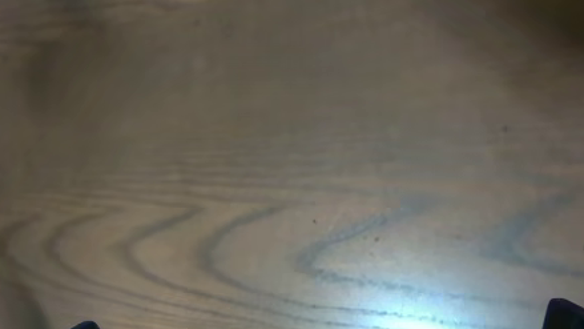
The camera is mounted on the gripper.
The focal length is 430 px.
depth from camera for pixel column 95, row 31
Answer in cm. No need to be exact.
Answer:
45cm
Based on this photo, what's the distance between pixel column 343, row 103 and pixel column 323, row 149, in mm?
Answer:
37mm
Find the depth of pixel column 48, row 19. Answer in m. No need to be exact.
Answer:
0.48m
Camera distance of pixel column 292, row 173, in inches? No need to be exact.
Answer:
13in
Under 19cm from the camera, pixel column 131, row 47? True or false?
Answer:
false
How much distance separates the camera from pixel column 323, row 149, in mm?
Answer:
326mm
